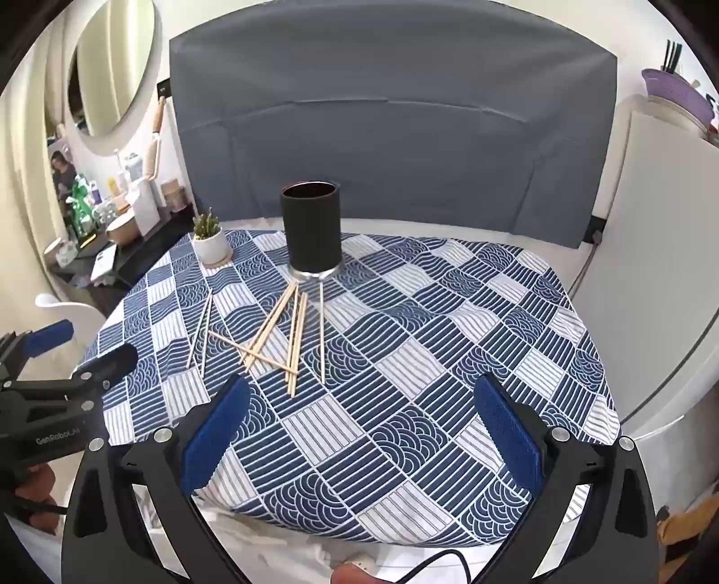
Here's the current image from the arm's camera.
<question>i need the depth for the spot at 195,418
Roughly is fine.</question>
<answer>7 cm</answer>
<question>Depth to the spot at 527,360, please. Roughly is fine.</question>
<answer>37 cm</answer>
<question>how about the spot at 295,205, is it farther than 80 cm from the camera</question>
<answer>No</answer>
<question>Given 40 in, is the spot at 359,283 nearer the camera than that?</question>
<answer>Yes</answer>
